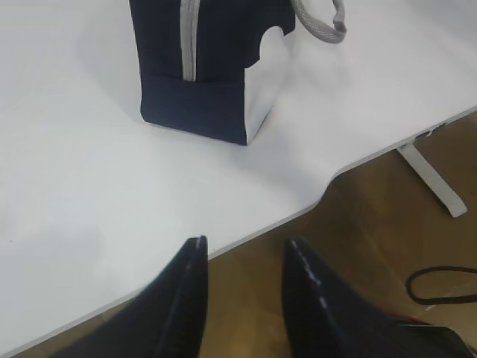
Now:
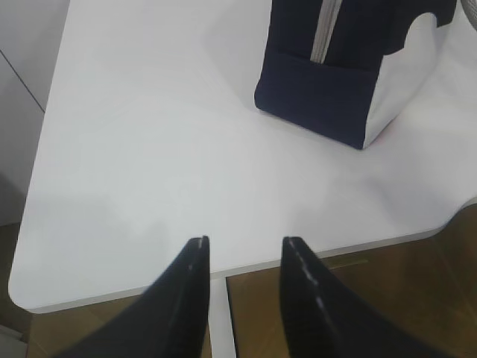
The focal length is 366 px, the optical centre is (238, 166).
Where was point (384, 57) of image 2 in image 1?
[246, 69]
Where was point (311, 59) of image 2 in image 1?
[184, 78]
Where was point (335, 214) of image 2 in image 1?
[233, 209]
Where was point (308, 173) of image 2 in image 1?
[204, 176]
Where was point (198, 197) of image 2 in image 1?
[105, 221]
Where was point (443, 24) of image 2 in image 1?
[288, 32]
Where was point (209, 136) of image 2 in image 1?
[103, 157]
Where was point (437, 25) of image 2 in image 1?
[284, 34]
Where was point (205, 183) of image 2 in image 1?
[108, 206]
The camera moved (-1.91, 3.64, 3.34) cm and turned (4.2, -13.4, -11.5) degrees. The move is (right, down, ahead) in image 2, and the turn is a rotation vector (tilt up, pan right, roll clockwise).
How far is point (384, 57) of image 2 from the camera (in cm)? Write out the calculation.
In image 1: (246, 69)
Lens distortion: small
Corrected for the turn = (246, 69) rotated by (-4.2, 13.4, 11.5) degrees = (350, 106)
Parallax in y = 106 - 57 = 49 px
Pixels from centre = 106 - 166 = -60 px
Depth = (focal length · move down - pixels from centre · move ahead) / parallax = (366 · 3.64 - (-60) · 3.34) / 49 = (1332.24 - (-200.4)) / 49 = 1532.64 / 49 = 31.3 cm
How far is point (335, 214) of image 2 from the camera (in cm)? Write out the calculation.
In image 1: (233, 209)
Lens distortion: small
Corrected for the turn = (233, 209) rotated by (-4.2, 13.4, 11.5) degrees = (308, 245)
Parallax in y = 245 - 214 = 31 px
Pixels from centre = 245 - 166 = 79 px
Depth = (focal length · move down - pixels from centre · move ahead) / parallax = (366 · 3.64 - 79 · 3.34) / 31 = (1332.24 - 263.86) / 31 = 1068.38 / 31 = 34.5 cm
